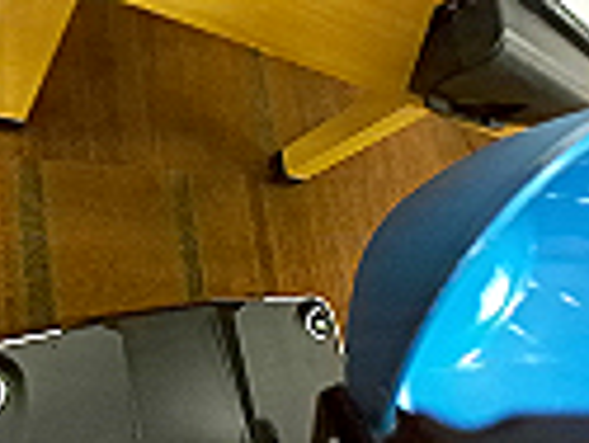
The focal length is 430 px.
In the depth comparison of point <91, 172> and point <209, 407>, the closer one is point <209, 407>.
The camera is separated from point <534, 303> by 7 inches.
Comparing how far point <553, 393> and point <398, 223> are from the camera, the farther is point <553, 393>.
The actual distance between point <289, 355> and point <534, 303> is close to 24 inches.
Point <16, 106> has a depth from the camera of 29 inches.
The depth at point <289, 355> is 30 inches.
